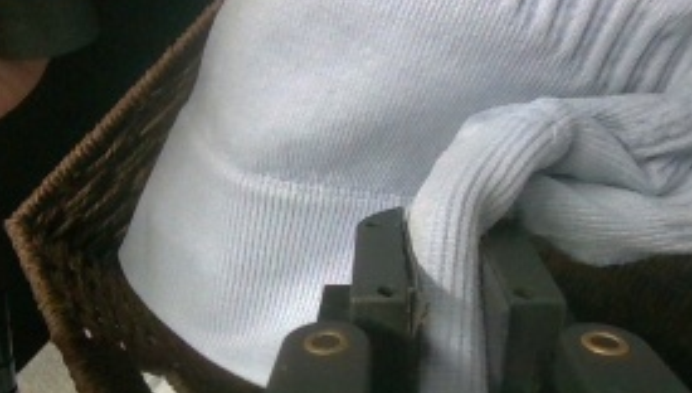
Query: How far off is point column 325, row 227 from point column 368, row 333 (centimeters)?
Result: Around 5.5 centimeters.
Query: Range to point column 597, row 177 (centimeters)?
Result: Looks like 10.5 centimeters.
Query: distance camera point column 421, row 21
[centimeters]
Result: It's about 10.7 centimeters away.
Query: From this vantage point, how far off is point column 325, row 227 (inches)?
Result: Point column 325, row 227 sits about 5.1 inches away.
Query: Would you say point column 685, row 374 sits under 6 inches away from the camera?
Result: No
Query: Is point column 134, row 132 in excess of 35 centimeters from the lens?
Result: No
